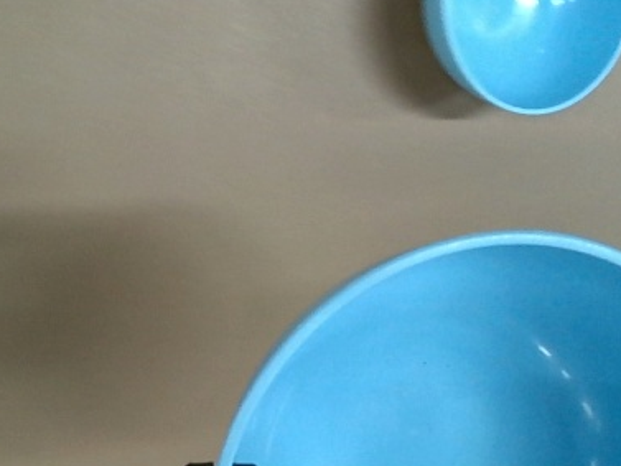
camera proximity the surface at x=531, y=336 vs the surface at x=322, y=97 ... The surface at x=531, y=336.
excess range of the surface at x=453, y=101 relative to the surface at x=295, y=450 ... 9.9 in.
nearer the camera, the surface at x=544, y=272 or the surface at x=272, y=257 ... The surface at x=544, y=272.
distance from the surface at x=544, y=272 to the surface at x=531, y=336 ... 1.1 in.
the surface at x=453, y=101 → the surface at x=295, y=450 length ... 12.0 in.
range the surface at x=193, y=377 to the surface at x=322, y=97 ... 7.4 in.
